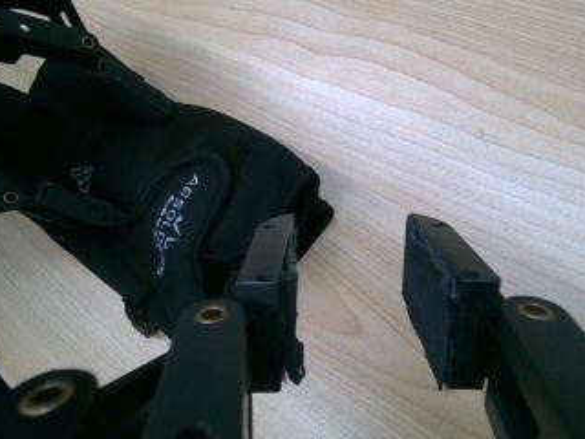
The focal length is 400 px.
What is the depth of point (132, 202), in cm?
17.8
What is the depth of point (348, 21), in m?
0.215
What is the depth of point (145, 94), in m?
0.189
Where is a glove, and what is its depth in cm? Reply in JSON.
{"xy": [196, 176], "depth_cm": 16.5}
